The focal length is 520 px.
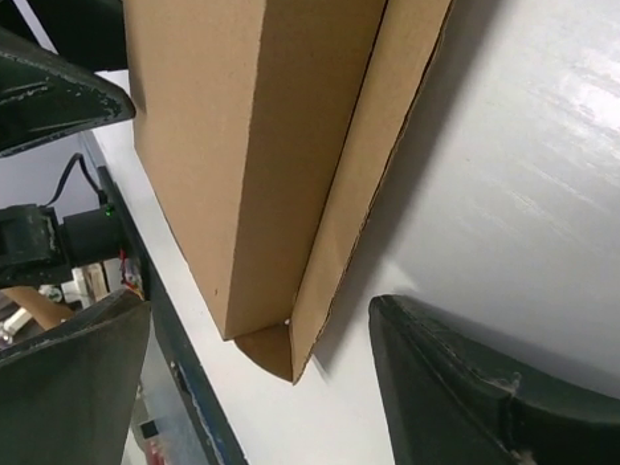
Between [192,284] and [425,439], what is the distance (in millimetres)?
291

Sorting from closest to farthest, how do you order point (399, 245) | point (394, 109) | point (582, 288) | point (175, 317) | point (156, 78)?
1. point (582, 288)
2. point (394, 109)
3. point (399, 245)
4. point (156, 78)
5. point (175, 317)

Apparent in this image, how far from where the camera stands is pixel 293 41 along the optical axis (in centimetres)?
11.8

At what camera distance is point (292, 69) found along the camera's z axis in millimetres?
123

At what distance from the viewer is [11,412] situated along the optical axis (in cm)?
6.7

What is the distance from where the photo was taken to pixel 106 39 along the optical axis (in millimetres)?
267

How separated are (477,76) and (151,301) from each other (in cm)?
52.2

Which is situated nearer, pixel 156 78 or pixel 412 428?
pixel 412 428

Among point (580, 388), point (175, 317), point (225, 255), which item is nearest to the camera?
point (580, 388)

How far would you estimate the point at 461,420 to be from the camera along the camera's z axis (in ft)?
0.275

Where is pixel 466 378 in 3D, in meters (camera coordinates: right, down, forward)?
(0.025, 0.023, 0.084)

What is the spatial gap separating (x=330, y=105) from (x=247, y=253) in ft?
0.195

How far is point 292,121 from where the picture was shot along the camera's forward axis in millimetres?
135

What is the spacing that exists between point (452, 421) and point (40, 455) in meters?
0.066

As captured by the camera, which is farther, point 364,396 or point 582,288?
point 364,396

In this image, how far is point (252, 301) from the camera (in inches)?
7.58

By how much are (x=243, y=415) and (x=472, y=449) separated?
0.284m

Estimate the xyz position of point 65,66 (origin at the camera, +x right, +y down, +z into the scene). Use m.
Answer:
(-0.107, -0.073, 0.219)

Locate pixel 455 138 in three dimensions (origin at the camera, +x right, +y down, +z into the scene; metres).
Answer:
(0.032, -0.021, 0.117)

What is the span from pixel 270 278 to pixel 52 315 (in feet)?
2.220

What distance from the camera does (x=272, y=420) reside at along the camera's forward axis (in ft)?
0.936

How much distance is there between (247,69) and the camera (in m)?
0.125
